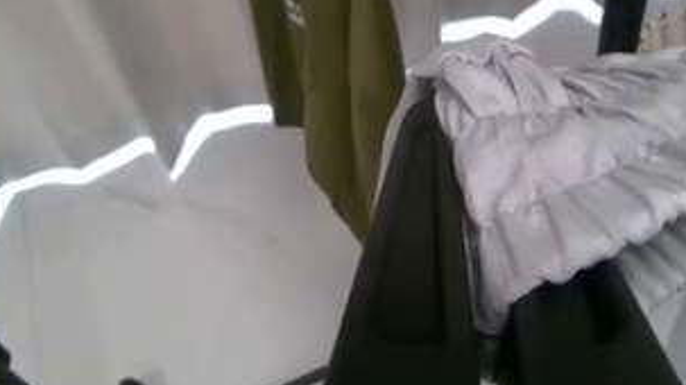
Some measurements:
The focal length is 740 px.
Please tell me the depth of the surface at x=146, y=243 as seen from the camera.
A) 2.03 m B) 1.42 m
B
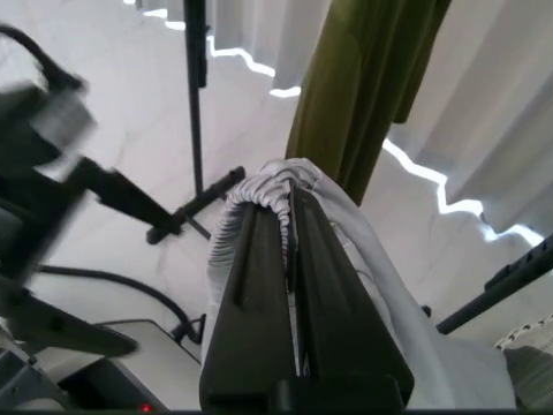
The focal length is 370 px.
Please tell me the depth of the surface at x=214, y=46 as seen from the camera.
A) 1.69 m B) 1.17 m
A
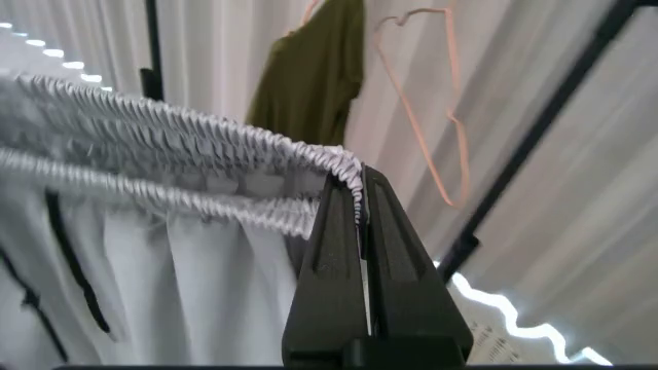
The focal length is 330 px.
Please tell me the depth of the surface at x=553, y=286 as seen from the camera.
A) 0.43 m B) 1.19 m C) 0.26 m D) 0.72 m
B
